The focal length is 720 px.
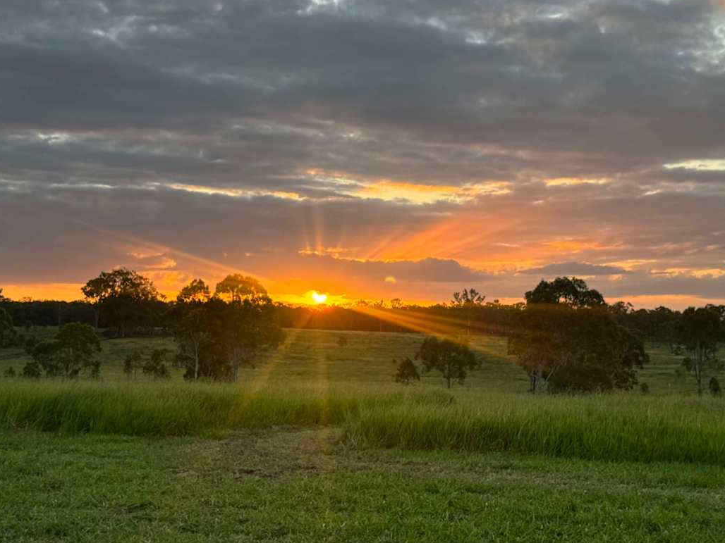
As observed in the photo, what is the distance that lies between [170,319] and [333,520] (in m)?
43.3

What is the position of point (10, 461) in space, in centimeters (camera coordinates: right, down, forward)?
(-521, 283, 1059)

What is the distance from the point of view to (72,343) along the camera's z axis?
2019 inches

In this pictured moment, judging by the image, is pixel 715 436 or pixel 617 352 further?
pixel 617 352

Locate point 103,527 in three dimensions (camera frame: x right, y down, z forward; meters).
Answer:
(-2.60, 2.57, 7.17)

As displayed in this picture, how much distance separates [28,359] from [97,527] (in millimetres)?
70132

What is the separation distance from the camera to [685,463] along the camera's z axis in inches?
468

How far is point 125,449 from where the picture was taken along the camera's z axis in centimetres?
1211

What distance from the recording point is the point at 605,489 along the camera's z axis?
9.38 meters

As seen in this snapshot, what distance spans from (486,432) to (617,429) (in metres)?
2.31

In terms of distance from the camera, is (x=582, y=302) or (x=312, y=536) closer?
(x=312, y=536)

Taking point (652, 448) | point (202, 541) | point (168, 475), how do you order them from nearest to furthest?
point (202, 541)
point (168, 475)
point (652, 448)

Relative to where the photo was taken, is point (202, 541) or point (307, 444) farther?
point (307, 444)

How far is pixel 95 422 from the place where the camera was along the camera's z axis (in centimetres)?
1437

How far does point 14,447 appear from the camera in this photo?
1219 cm

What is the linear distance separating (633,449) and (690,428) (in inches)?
50.3

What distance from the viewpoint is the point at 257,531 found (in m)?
7.10

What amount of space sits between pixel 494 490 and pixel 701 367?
5884 cm

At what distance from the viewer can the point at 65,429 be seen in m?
14.2

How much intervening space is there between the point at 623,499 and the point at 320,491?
3.66m

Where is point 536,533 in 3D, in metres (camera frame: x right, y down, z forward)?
(1.72, 2.59, 7.08)

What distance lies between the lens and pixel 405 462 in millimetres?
11411

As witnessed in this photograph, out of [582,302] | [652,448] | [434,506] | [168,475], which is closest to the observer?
[434,506]
